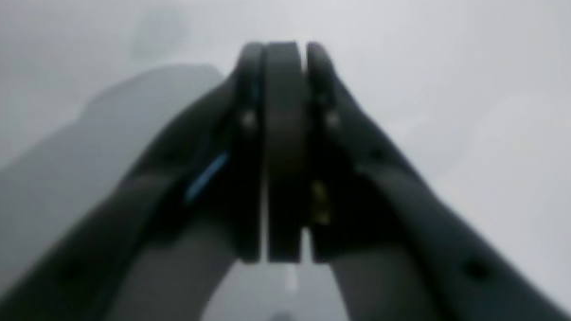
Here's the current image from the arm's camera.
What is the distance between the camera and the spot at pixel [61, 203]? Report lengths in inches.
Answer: 5.5 inches
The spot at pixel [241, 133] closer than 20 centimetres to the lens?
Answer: yep
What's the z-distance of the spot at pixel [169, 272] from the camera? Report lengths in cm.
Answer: 7.7 centimetres
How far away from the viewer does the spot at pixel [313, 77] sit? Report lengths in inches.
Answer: 4.1 inches
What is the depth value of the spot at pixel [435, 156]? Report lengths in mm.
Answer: 163 millimetres
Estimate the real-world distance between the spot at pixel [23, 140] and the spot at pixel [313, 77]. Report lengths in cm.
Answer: 8.2 centimetres
